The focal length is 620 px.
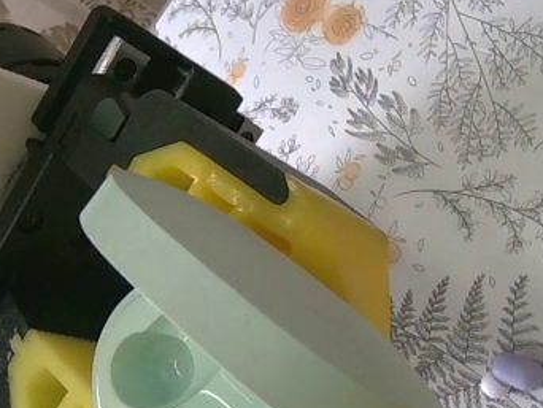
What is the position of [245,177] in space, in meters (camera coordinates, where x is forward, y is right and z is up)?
(0.117, -0.005, 0.005)

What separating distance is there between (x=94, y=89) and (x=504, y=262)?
23.4 centimetres

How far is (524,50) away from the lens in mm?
332

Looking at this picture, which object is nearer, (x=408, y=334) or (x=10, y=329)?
(x=10, y=329)

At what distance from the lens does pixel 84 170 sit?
0.13 metres

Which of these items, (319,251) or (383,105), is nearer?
(319,251)

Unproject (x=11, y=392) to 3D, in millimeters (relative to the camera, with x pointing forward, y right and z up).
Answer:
(132, -58, -42)

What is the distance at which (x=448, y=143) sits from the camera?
343 mm

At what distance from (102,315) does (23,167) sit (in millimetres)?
41

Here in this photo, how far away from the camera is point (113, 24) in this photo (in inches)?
5.80

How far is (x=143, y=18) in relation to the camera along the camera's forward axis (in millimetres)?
632

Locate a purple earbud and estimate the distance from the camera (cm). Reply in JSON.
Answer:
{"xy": [515, 370], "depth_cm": 27.6}

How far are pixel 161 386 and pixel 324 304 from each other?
0.04 meters

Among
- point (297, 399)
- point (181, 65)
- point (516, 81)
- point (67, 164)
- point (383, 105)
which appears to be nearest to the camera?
point (297, 399)

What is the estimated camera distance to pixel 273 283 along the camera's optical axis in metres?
0.08

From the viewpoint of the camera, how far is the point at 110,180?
0.280ft

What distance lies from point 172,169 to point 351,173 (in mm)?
262

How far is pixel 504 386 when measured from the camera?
28.0 centimetres
